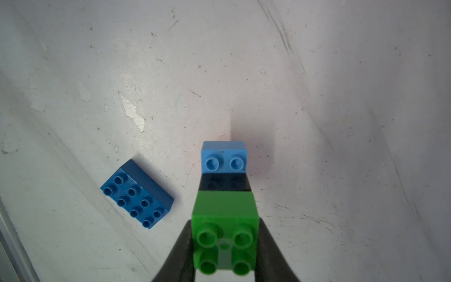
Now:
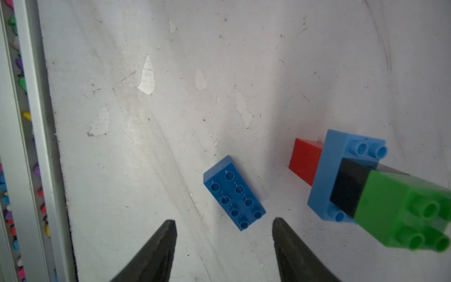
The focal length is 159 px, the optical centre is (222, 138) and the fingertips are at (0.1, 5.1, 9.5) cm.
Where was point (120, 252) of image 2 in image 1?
[61, 248]
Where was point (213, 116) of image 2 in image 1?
[106, 124]
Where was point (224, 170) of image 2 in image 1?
[114, 175]
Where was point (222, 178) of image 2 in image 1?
[113, 183]
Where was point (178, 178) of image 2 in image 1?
[90, 183]
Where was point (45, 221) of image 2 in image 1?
out of view
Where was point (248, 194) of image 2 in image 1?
[146, 196]
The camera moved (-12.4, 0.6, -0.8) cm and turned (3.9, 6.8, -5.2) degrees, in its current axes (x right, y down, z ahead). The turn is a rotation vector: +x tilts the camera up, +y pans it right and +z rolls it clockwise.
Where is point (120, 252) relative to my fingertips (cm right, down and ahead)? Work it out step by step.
Same point in image 1: (61, 248)
Lens distortion: small
Corrected for the turn = (61, 248) rotated by (-3.9, -6.8, 5.2) degrees = (-6, 264)
Disparity in x = -6 − 120 = -126 px
Pixels from centre = -6 − 222 = -228 px
Depth = (focal length × move right − pixels from centre × move ahead) / disparity = (159 × (-12.4) − (-228) × (-0.8)) / (-126) = (-1971.6 − 182.4) / (-126) = -2154 / (-126) = 17.1 cm
Right of the camera ≈ -11.0 cm
Down from the camera ≈ 11.5 cm
From the fingertips = (right, down, depth) − fingertips = (-11.0, 11.5, 17.1) − (0.1, 5.1, 9.5) = (-11.1, 6.4, 7.6) cm
Between the fingers? no
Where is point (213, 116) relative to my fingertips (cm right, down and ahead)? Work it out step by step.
Same point in image 1: (106, 124)
Lens distortion: small
Corrected for the turn = (106, 124) rotated by (-3.9, -6.8, 5.2) degrees = (77, 122)
Disparity in x = 77 − 213 = -136 px
Pixels from centre = 77 − 222 = -145 px
Depth = (focal length × move right − pixels from centre × move ahead) / disparity = (159 × (-12.4) − (-145) × (-0.8)) / (-136) = (-1971.6 − 116) / (-136) = -2087.6 / (-136) = 15.3 cm
Right of the camera ≈ -0.9 cm
Down from the camera ≈ -1.9 cm
From the fingertips = (right, down, depth) − fingertips = (-0.9, -1.9, 15.3) − (0.1, 5.1, 9.5) = (-1.0, -7.0, 5.8) cm
Between the fingers? no
